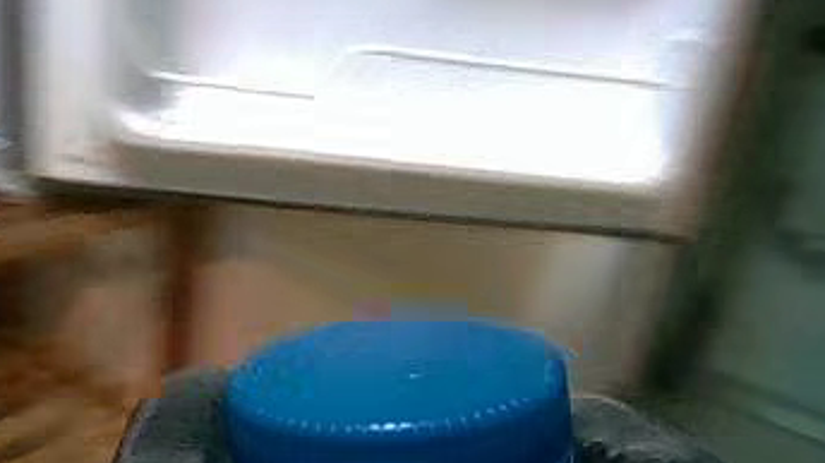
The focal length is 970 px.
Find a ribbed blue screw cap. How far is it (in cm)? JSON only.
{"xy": [392, 442], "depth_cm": 6.9}
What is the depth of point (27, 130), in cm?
56.6
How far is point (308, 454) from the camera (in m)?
0.07
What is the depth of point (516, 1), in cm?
53.7
